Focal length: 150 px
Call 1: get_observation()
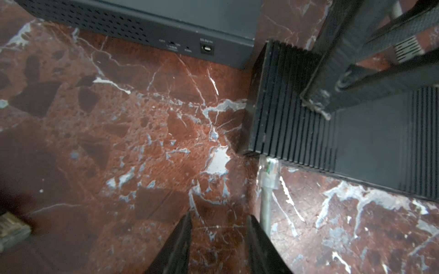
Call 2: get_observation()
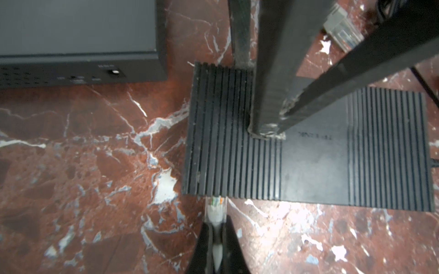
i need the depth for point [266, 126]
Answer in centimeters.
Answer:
7.2
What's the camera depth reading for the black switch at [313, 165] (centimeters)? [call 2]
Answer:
8.3
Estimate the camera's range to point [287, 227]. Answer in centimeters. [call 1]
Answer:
10.4
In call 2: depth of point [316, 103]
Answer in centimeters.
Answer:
6.3
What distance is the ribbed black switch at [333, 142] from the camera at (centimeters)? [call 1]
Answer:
8.7
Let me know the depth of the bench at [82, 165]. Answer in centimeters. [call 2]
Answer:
9.7
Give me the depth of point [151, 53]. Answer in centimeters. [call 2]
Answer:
8.4
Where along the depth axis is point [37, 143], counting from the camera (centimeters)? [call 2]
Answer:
9.6
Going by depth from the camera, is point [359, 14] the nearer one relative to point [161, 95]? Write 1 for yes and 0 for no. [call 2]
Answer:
0
